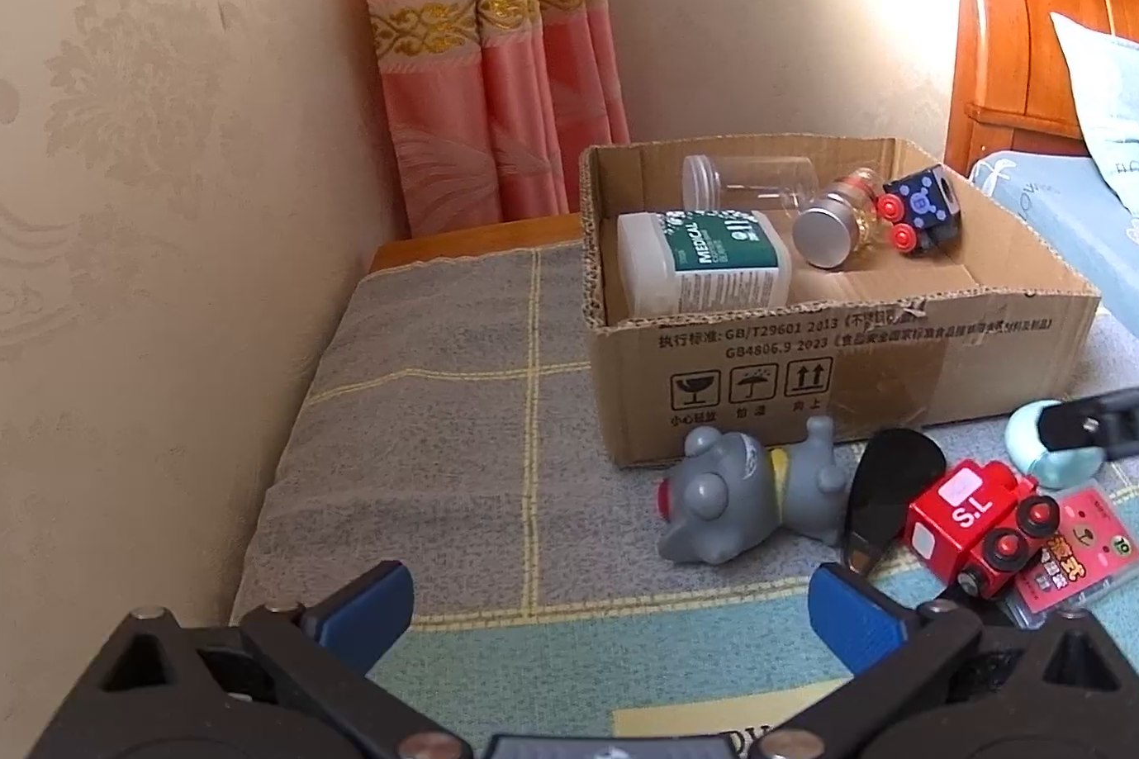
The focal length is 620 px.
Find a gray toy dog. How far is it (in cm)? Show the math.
Position in the image: (734, 491)
Opposite edges: (745, 434), (755, 545)
Apparent size = √((755 - 745)² + (545 - 434)²) = 111 px
Real size ≈ 4.2 cm
Depth = focal length × real size / apparent size = 620 × 4.2 / 111 = 23.5 cm
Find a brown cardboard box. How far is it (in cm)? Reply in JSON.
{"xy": [982, 327], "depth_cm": 23.2}
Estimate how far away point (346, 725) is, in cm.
6.3
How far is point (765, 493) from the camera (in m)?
0.222
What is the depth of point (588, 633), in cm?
22.2
